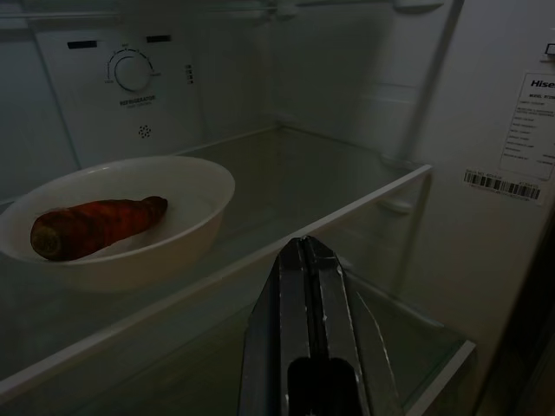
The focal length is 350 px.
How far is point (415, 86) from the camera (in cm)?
38.8
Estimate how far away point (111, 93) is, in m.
0.418
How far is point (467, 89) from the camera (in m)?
0.352
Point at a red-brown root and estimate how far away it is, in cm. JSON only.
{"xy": [90, 227], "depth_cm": 20.2}
